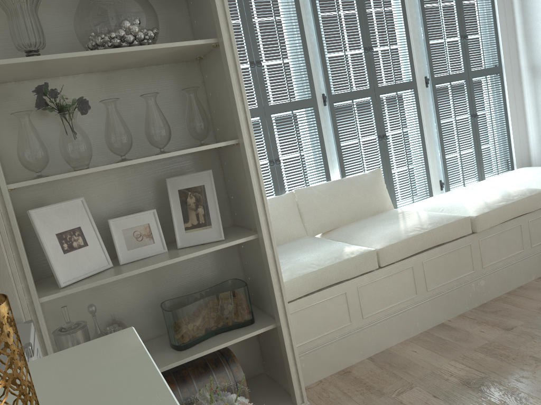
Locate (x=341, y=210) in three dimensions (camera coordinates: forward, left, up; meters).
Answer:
(3.33, -0.51, -0.05)

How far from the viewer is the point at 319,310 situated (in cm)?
259

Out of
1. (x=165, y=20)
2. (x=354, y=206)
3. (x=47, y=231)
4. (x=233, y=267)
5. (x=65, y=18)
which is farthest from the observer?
(x=354, y=206)

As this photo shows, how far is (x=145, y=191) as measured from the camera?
210 cm

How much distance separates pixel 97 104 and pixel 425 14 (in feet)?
9.46

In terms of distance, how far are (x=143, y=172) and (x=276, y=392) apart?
1194 millimetres

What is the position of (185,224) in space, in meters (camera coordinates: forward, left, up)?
(2.00, 0.36, -0.10)

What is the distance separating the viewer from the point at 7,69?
5.39 ft

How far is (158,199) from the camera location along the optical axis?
83.9 inches

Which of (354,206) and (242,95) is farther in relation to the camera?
(354,206)

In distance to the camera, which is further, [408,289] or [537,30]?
[537,30]

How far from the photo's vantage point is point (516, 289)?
128 inches

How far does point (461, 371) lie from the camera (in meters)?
2.42

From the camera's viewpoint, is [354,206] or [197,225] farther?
[354,206]

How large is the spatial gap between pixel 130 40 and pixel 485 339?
2438 mm

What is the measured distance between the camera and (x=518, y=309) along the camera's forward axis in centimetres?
297

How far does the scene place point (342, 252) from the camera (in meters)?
2.71

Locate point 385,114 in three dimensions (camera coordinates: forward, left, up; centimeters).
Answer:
(366, -90, 69)

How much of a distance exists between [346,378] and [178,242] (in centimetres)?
128

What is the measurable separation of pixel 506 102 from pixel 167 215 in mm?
3476

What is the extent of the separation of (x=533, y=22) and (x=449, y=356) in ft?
10.3

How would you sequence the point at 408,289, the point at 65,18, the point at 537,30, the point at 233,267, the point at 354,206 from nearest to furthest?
the point at 65,18 < the point at 233,267 < the point at 408,289 < the point at 354,206 < the point at 537,30

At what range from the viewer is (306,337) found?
2.57 metres
